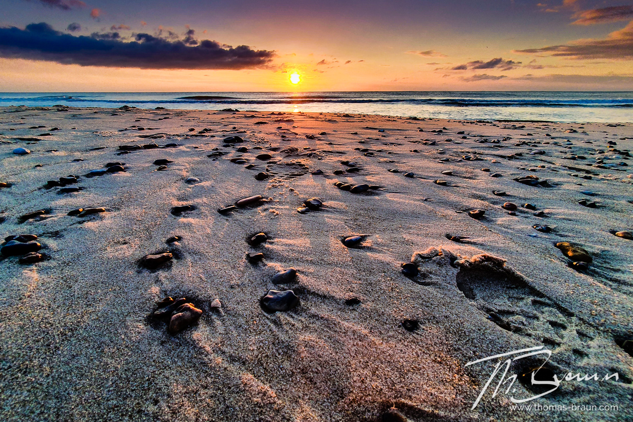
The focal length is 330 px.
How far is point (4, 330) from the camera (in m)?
0.328
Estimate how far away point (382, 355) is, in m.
0.326
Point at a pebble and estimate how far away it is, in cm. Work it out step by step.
Position in the image: (279, 300)
Edges: (259, 301), (298, 300)
Size in the image = √((298 − 259)² + (301 − 300)²) = 39 px
True size ≈ 4.5 cm
Depth = focal length × true size ÷ size in the image = 330 × 4.5 ÷ 39 = 38.1 cm
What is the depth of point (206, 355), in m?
0.322
